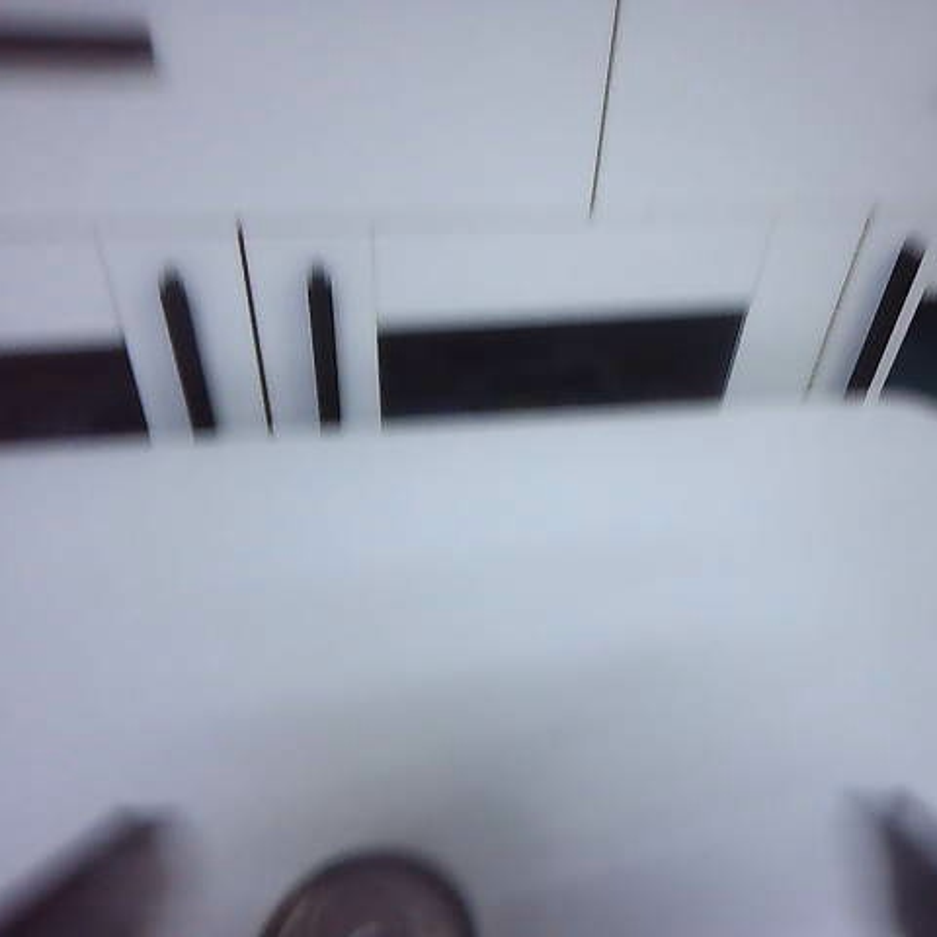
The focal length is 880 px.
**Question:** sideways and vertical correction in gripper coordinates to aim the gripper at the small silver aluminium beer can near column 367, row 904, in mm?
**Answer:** Left by 49 mm, then down by 127 mm

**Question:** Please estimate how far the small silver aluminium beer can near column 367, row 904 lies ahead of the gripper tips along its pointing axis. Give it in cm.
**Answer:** 8.0 cm

